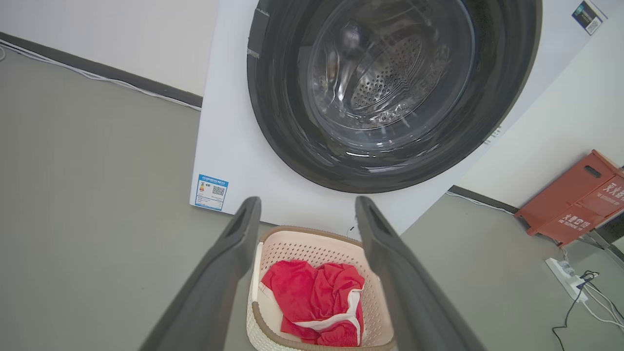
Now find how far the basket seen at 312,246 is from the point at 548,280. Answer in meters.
Estimated: 1.190 m.
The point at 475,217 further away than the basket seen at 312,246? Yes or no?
Yes
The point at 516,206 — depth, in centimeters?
It's 137.8 cm away.
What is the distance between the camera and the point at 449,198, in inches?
It's 47.7 in away.
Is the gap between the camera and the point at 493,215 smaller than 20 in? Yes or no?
No
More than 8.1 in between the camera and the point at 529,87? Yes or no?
Yes
